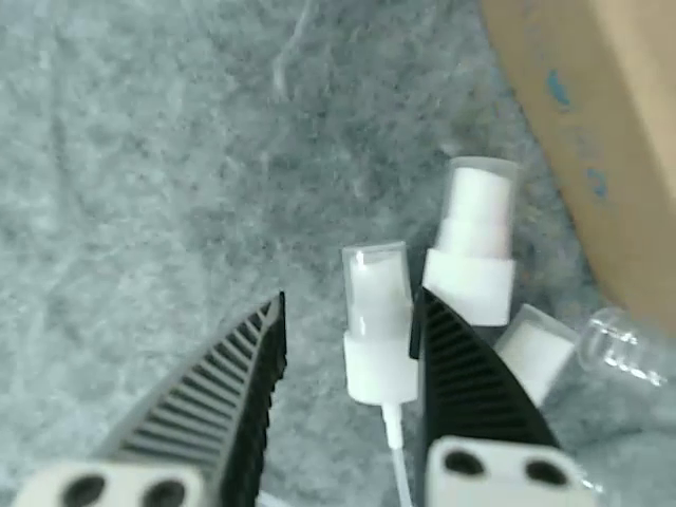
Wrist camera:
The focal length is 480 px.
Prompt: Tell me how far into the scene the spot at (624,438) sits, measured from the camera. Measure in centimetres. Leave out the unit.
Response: 14.4

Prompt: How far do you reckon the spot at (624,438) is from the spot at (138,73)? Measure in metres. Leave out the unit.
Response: 0.180

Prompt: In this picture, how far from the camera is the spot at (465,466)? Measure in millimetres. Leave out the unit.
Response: 76

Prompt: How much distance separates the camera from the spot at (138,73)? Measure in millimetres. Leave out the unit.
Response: 138

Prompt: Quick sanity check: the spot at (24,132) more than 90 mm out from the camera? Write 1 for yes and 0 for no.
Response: 1

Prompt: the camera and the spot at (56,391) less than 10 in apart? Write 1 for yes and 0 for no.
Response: 1

